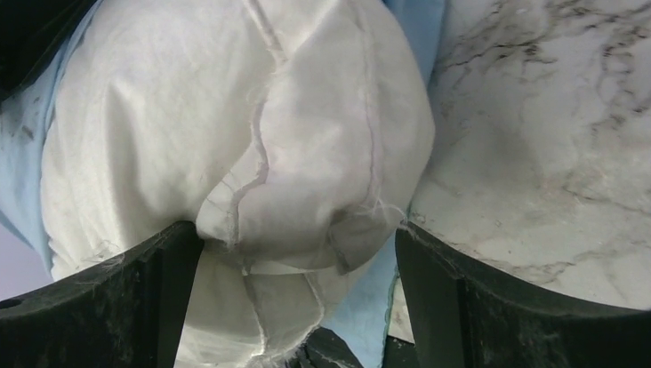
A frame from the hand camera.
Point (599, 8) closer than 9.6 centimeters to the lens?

No

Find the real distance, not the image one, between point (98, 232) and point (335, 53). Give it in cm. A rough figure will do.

Around 10 centimeters

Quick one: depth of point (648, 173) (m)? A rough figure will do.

Around 0.16 meters

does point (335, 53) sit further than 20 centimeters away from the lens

No

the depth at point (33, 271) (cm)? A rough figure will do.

Around 70 centimeters

